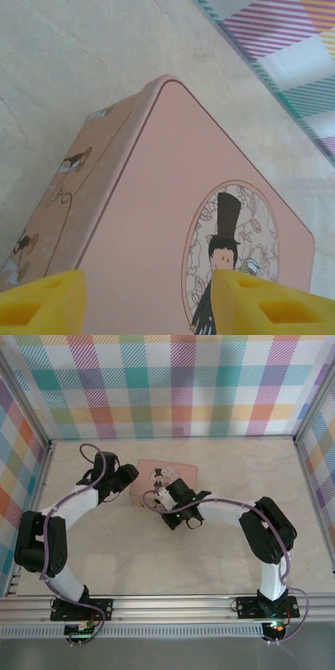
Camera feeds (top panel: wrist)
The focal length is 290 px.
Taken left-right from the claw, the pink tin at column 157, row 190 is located 6 mm to the right.
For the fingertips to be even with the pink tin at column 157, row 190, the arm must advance 67 mm.
